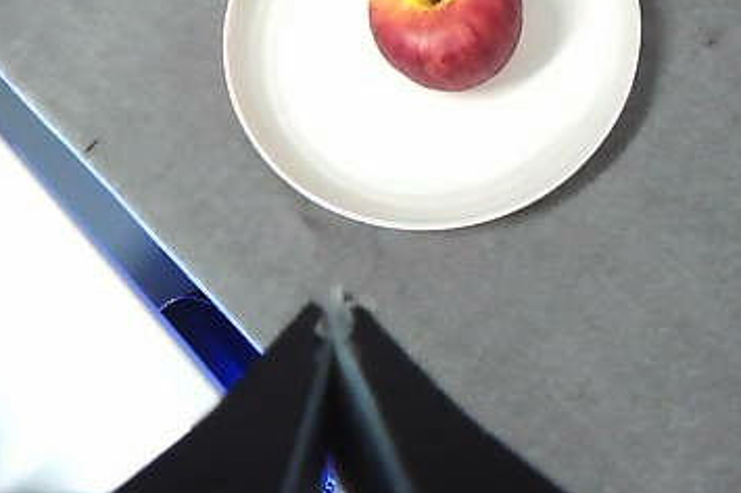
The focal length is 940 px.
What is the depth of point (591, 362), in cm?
42.0
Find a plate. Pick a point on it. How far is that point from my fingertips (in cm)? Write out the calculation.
Where the fingertips would meet: at (343, 322), depth ≈ 13.4 cm
Plate: at (395, 153), depth ≈ 45.6 cm
Forward = object depth - fingertip depth = 45.6 - 13.4 = 32.2 cm
Right of the fingertips ≈ 2.5 cm
Down from the fingertips ≈ -2.0 cm
Total distance = sqrt(forward^2 + right^2 + down^2) = sqrt(32.2^2 + 2.5^2 + (-2.0)^2) = 32.4 cm
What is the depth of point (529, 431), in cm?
41.6
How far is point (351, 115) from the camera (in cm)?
46.5
